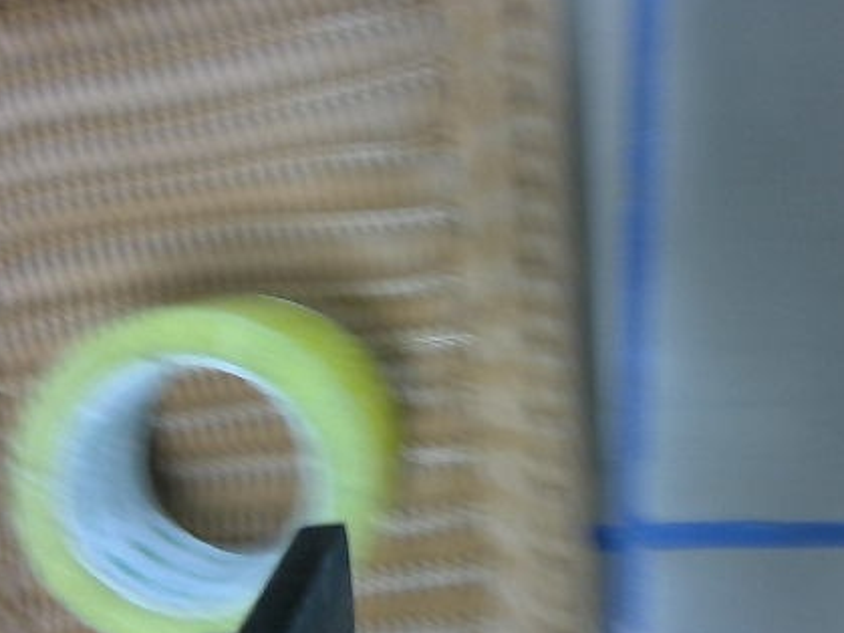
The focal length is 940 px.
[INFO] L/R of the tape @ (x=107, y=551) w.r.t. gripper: left
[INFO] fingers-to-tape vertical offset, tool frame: 2.6 inches down
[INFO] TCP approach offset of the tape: 5.0 inches
